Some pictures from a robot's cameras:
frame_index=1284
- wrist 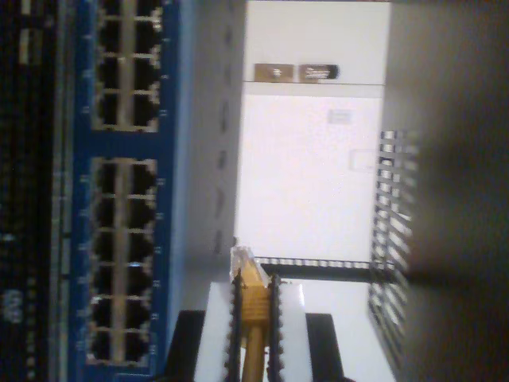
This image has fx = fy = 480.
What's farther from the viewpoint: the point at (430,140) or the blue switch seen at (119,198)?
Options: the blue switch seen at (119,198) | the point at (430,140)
the point at (430,140)

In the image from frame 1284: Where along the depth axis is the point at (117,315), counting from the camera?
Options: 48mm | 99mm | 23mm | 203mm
203mm

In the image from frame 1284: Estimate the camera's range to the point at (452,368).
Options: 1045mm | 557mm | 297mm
297mm

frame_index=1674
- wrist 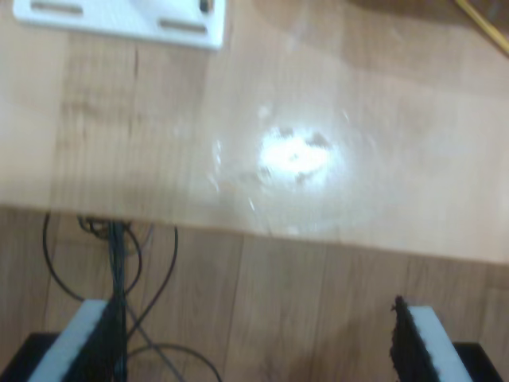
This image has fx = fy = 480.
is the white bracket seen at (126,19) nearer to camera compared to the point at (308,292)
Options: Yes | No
Yes

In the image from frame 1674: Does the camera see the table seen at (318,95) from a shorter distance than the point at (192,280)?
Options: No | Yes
Yes

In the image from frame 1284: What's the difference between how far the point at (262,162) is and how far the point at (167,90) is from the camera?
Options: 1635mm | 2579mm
2579mm

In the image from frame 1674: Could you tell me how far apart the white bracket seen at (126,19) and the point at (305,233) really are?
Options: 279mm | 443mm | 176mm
176mm

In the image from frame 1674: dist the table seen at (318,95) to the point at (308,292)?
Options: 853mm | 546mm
853mm

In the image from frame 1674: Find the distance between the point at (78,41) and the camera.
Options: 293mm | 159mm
293mm

